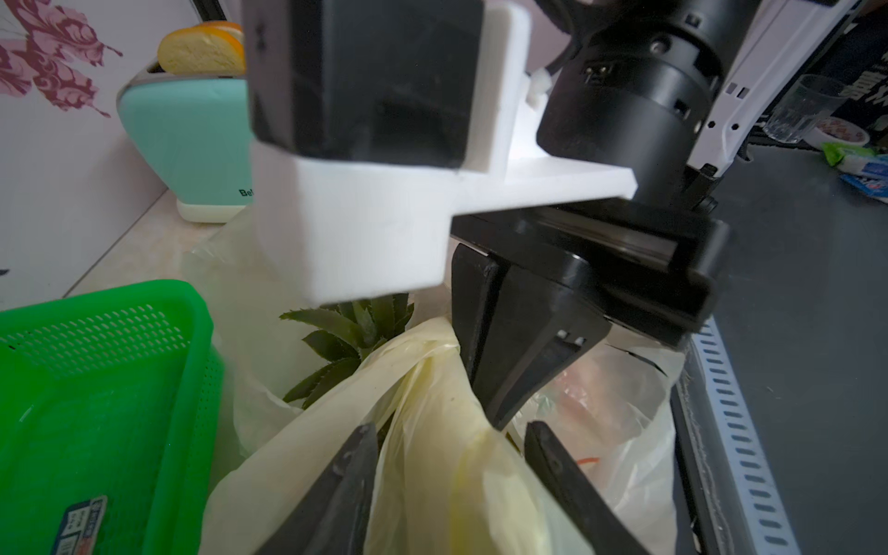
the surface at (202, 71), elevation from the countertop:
186 mm
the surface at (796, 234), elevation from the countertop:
0 mm
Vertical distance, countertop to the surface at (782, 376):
0 mm
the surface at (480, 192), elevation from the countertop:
316 mm
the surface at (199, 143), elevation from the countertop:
129 mm
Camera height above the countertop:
355 mm
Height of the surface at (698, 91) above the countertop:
306 mm
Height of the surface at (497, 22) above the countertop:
336 mm
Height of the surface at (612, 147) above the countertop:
299 mm
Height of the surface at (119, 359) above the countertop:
25 mm
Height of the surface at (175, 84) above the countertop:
188 mm
